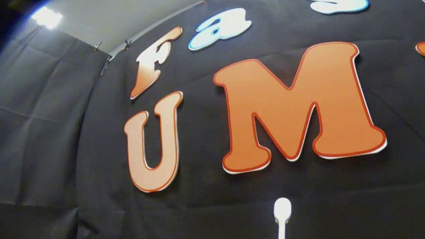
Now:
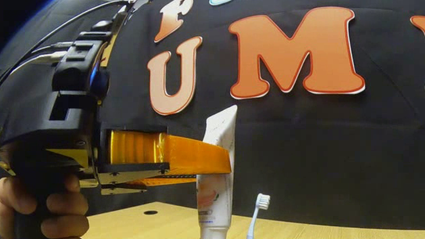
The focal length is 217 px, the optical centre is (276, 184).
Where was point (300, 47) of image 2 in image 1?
[303, 98]
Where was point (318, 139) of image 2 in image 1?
[340, 213]
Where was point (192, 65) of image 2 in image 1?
[173, 129]
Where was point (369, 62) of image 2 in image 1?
[385, 108]
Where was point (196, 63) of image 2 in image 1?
[177, 127]
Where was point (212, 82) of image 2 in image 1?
[198, 150]
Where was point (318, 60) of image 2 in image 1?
[327, 114]
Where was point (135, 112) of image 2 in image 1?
[114, 189]
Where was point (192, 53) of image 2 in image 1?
[172, 114]
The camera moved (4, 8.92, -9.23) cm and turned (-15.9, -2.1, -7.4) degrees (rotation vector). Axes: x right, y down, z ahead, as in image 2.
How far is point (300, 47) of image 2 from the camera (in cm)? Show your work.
Match in image 1: (303, 98)
Lens distortion: too large to triangulate
Estimated depth ≈ 43.3 cm
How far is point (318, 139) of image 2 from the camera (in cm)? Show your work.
Match in image 1: (340, 213)
Lens distortion: too large to triangulate
Estimated depth ≈ 51.5 cm
